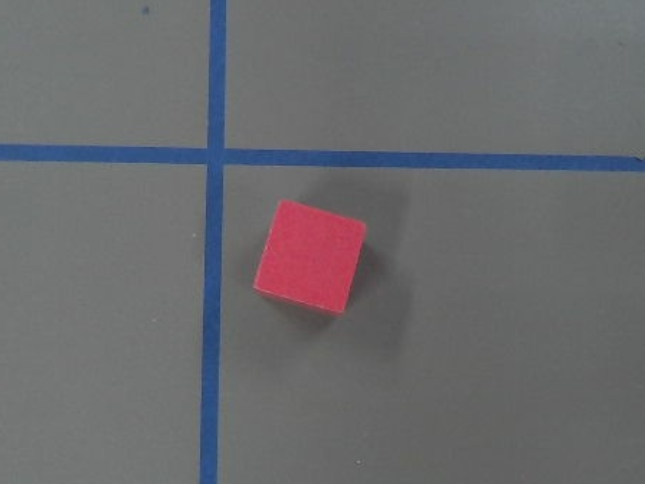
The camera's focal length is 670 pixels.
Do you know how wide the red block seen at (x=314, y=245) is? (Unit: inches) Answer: 1.9 inches
